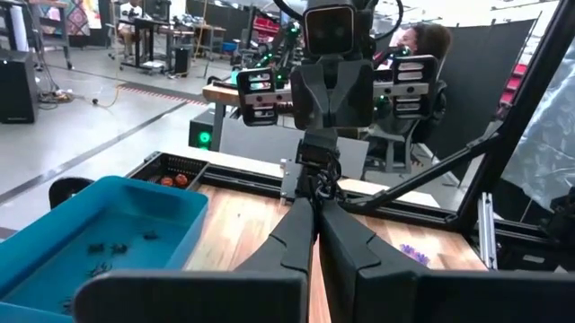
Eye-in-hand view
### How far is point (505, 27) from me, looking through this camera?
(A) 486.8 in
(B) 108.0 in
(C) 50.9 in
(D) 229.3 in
(B) 108.0 in

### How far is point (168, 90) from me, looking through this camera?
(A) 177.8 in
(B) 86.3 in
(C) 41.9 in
(A) 177.8 in

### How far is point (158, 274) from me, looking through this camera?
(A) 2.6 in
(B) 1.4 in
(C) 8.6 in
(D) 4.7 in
(B) 1.4 in

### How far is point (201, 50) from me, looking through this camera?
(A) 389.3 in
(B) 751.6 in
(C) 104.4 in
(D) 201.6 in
(D) 201.6 in

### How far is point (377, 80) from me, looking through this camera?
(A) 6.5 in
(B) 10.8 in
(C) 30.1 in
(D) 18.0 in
(B) 10.8 in

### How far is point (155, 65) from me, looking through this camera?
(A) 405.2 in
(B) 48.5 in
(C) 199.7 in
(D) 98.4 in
(C) 199.7 in

